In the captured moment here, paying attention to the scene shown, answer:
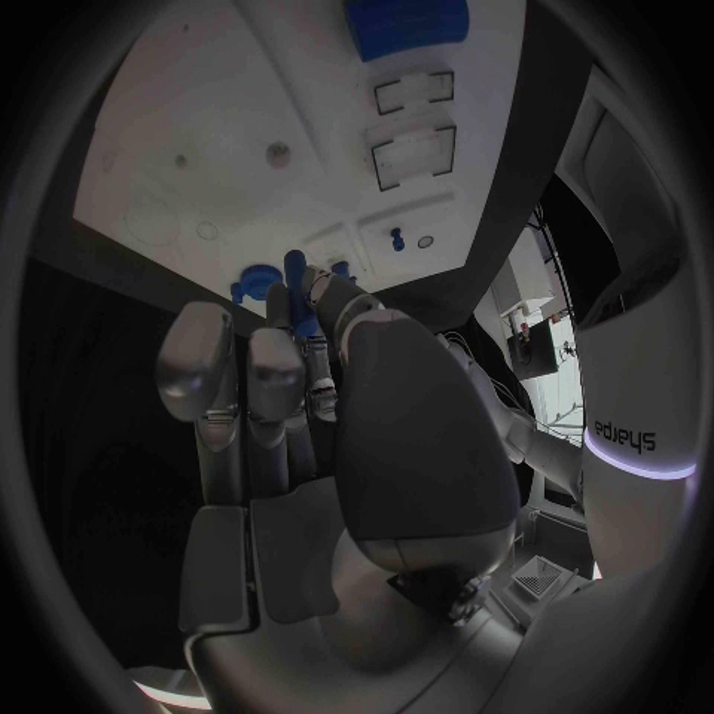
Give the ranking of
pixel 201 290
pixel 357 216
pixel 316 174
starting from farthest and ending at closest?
pixel 201 290, pixel 357 216, pixel 316 174

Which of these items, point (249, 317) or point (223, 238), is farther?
point (249, 317)

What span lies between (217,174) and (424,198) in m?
0.191

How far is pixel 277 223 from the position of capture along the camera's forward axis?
0.176 metres

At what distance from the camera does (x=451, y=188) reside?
166mm

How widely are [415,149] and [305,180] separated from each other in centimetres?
8.8

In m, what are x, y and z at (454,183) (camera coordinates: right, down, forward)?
(0.105, -0.141, 0.161)

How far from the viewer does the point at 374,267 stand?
277 mm

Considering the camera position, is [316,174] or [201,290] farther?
[201,290]

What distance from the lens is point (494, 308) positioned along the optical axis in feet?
4.684

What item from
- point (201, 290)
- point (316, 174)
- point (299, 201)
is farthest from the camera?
point (201, 290)

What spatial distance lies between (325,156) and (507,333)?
195.6 cm

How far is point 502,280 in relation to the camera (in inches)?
51.56

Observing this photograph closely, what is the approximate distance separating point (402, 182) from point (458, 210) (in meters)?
0.101

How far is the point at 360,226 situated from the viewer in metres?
0.205

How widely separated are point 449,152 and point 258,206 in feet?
0.538

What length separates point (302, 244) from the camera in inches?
8.40

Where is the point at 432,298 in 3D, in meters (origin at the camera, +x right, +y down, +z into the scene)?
(0.181, -0.104, 0.424)

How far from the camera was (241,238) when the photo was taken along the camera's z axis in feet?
0.583

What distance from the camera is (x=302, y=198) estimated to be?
0.160 m

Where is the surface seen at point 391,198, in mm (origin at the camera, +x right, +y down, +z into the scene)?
(41, -128, 178)

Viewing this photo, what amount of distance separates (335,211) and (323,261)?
0.222 feet

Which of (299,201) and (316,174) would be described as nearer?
(316,174)
